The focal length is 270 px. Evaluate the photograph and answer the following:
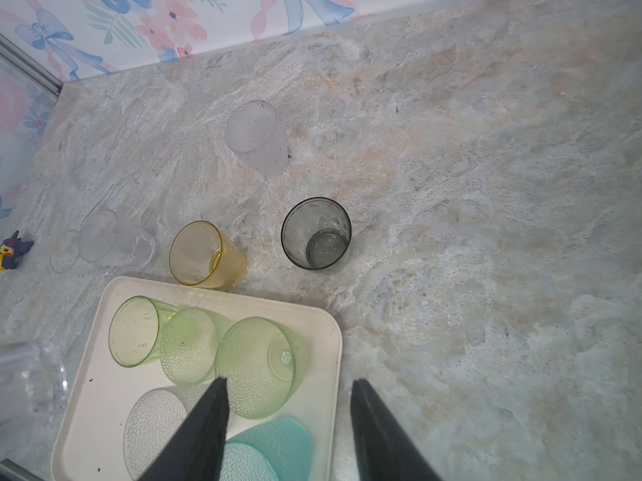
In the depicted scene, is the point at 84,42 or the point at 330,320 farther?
the point at 84,42

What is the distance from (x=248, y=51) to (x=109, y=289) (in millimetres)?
461

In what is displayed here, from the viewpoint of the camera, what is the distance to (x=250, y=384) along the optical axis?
0.742 ft

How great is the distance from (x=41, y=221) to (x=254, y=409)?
611 millimetres

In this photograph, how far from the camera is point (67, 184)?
1.659ft

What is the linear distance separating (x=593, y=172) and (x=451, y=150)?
13.3 cm

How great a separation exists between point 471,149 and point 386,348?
0.246 metres

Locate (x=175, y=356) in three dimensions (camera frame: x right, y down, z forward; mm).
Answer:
(-153, 114, 268)

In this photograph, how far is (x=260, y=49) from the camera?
0.484 meters

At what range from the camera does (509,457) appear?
266mm

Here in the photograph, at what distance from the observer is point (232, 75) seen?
1.581ft

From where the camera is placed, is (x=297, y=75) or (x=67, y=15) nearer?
(x=297, y=75)

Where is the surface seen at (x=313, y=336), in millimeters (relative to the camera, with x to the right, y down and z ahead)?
(-12, 108, 323)

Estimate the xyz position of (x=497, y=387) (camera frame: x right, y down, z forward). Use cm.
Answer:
(16.6, 13.2, 28.1)

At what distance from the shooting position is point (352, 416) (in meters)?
0.099

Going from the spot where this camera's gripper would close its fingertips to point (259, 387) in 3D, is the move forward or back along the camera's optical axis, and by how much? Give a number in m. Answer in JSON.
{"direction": "forward", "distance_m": 0.130}

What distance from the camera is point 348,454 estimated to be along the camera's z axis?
287 millimetres

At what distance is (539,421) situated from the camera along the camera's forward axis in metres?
0.270

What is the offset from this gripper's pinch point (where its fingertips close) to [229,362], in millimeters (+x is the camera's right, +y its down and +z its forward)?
(-71, 53, 141)

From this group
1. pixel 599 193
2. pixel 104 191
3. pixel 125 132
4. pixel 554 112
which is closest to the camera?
pixel 599 193

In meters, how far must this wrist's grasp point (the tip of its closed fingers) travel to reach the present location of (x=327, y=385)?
0.236

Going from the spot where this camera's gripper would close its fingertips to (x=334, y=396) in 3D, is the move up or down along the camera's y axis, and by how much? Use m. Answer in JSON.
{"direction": "down", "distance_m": 0.108}

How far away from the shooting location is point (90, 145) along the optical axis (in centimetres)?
52.2

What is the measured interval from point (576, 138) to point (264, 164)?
0.369m

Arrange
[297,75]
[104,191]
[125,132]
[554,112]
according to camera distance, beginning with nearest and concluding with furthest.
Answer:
[554,112] → [297,75] → [104,191] → [125,132]

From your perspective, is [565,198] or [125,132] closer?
[565,198]

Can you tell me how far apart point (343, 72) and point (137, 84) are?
0.451 m
